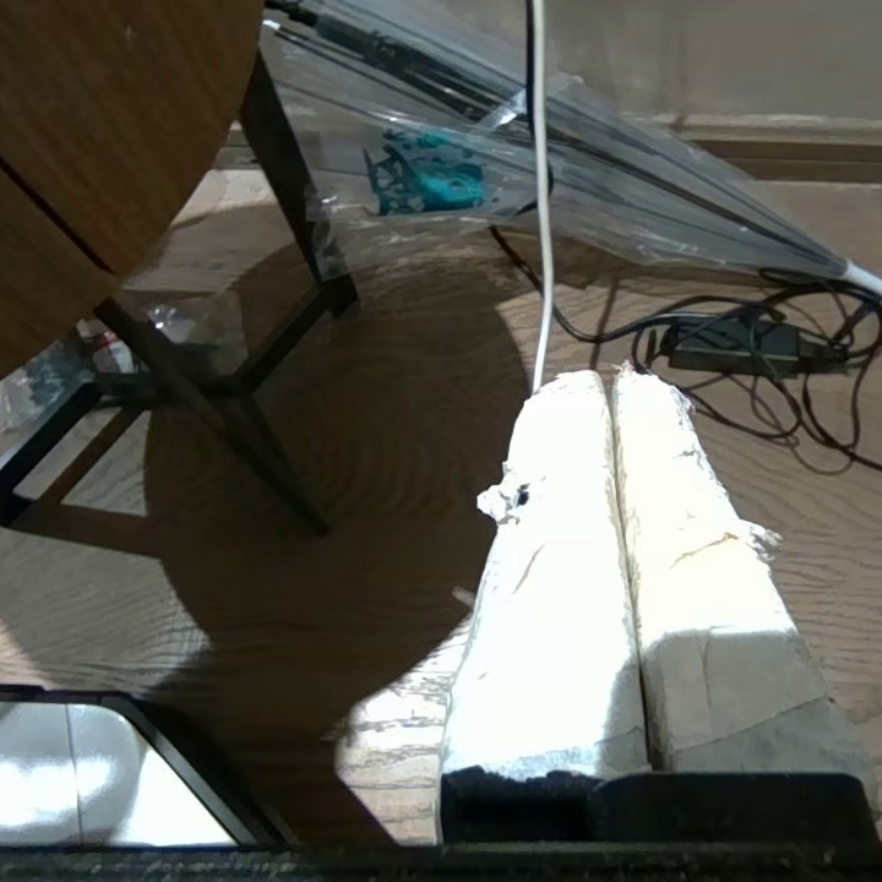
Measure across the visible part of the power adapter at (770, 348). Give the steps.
Real size ≈ 13.2 cm
Edges: (662, 340), (844, 354)
Apparent size = √((844 - 662)² + (354 - 340)²) = 183 px
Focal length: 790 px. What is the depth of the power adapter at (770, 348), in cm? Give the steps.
Depth = focal length × real size / apparent size = 790 × 13.2 / 183 = 57.0 cm
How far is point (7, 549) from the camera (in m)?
0.53
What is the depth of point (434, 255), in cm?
62.6
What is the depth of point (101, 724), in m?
0.39
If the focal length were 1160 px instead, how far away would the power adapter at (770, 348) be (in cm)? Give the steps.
Depth = focal length × real size / apparent size = 1160 × 13.2 / 183 = 83.7 cm
